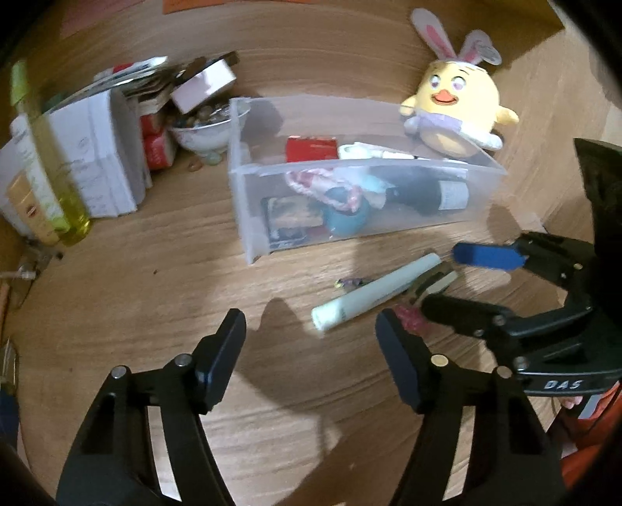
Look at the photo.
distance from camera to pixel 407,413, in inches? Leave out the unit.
4.3
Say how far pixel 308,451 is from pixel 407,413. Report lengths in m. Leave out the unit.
0.061
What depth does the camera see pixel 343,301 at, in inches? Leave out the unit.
5.5
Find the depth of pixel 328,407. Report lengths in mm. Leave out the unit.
112
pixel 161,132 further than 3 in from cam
Yes.
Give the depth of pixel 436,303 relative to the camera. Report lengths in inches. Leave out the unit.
4.6
